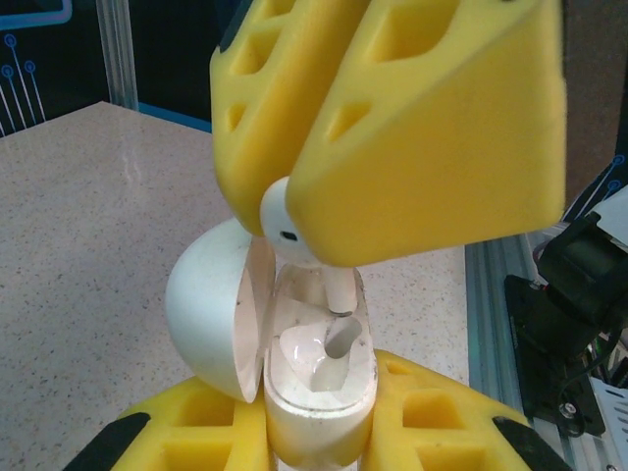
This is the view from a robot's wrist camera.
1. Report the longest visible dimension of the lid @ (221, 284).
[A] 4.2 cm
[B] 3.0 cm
B
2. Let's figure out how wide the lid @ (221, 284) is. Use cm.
1.8 cm
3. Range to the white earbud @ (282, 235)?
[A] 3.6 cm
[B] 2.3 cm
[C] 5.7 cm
C
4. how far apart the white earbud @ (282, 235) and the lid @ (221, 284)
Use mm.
14 mm
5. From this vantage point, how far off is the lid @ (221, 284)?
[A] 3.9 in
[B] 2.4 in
B
